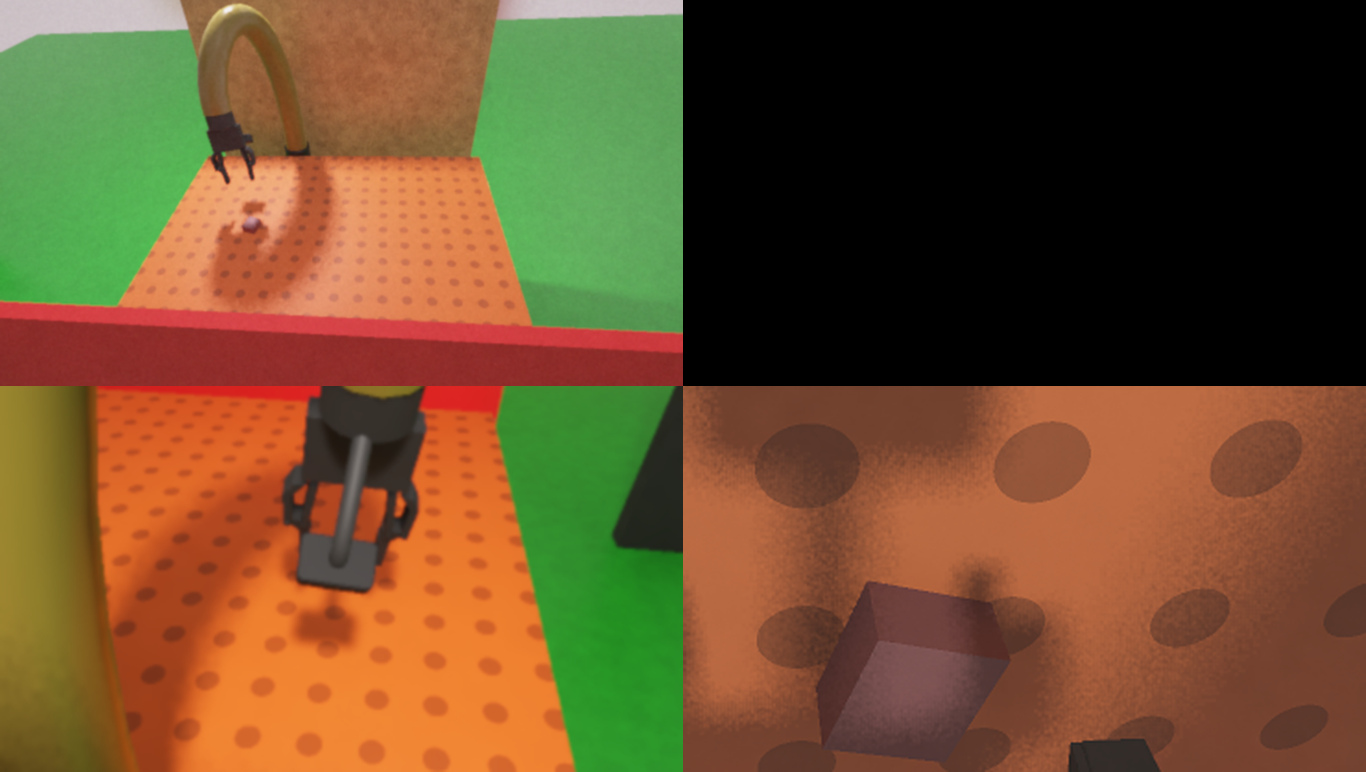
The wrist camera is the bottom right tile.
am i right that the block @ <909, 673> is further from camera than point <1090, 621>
No
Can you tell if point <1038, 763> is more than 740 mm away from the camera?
No
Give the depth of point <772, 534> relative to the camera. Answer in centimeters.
Approx. 20.4 cm
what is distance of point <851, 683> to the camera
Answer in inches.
Approx. 8.7 in
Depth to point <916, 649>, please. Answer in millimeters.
Approx. 214 mm
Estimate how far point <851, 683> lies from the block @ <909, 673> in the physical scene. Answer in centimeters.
Approx. 1.5 cm
